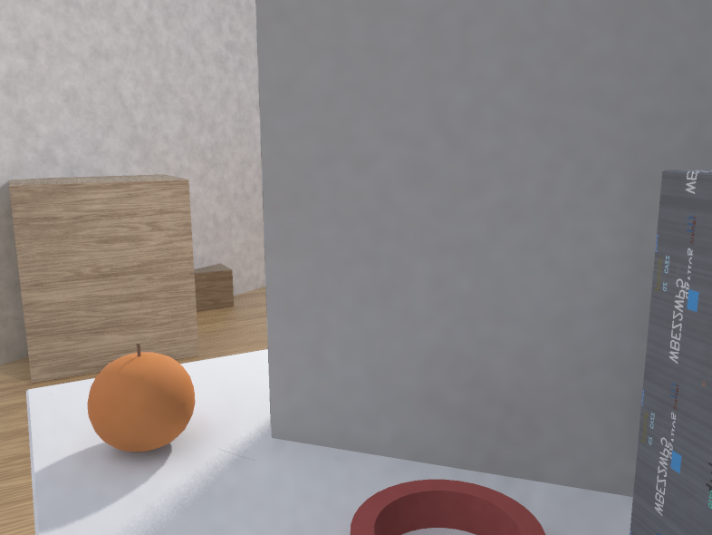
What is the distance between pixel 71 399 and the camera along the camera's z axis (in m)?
0.56

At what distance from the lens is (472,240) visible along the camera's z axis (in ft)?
1.32

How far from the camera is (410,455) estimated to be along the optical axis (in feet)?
1.47

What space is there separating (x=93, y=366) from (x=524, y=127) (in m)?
2.53

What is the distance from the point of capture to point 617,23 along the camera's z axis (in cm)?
35.3

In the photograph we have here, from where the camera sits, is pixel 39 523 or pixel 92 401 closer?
pixel 39 523

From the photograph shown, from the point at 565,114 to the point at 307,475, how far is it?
285 millimetres

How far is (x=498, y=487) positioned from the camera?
41.2 cm

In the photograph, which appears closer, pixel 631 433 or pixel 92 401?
pixel 631 433

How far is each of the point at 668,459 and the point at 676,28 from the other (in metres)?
0.23

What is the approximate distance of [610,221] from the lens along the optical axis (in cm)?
37.4

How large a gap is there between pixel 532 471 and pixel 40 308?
242.2 centimetres

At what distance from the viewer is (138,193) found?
253.6cm

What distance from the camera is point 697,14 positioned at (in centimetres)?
34.0

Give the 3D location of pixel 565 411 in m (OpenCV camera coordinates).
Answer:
(0.135, 0.092, 0.404)

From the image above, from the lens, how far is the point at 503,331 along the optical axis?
0.41 m

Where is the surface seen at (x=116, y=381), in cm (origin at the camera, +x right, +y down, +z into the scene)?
(-16.6, 7.9, 43.7)

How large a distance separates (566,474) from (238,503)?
0.21 metres

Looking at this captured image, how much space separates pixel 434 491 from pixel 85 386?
37.2 cm

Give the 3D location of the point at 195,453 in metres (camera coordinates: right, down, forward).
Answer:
(-0.117, 0.136, 0.459)
